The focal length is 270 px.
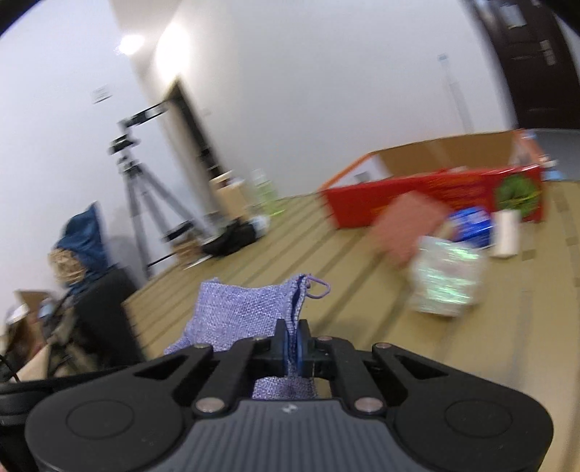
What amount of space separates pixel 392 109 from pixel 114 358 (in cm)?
186.2

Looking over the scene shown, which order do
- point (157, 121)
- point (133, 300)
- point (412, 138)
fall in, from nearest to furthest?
point (133, 300) → point (157, 121) → point (412, 138)

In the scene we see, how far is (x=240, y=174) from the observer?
9.564 ft

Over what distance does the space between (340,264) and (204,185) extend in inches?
155.51

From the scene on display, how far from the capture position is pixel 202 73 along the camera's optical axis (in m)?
2.224

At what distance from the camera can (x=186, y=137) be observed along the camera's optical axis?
136.42 inches

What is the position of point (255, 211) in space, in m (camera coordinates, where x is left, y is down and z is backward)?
(0.094, -0.136, -0.725)

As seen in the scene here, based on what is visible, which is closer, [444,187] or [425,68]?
[444,187]

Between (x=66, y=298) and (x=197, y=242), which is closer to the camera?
(x=197, y=242)

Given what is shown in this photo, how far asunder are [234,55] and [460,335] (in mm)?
2551

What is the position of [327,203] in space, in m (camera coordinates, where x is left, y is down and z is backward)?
(-0.058, -0.089, -0.411)

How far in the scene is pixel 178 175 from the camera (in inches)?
51.66

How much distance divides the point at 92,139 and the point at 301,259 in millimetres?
1314

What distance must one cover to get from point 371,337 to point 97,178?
1.391 meters

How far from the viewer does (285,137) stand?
2.089 metres

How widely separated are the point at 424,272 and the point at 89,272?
3.912ft

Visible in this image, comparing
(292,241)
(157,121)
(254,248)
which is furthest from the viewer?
(157,121)

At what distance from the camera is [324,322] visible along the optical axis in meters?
0.252

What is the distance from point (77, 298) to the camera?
0.789m

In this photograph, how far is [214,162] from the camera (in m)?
3.392

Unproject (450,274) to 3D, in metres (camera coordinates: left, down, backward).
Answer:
(-0.116, 0.010, -0.172)

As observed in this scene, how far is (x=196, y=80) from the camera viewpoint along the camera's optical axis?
2368 mm

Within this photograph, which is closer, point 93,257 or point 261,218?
point 261,218
